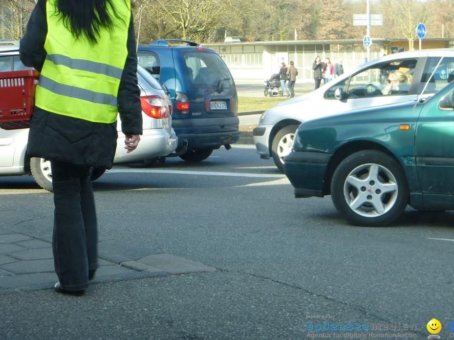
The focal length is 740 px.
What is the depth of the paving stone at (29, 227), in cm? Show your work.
Edge pixels: (13, 225), (52, 232)
Real size ≈ 33.6 cm
Size in the image = √((52 − 13)² + (232 − 225)²) = 40 px
Distance = focal length × real size / size in the image = 740 × 33.6 / 40 = 621.6 cm
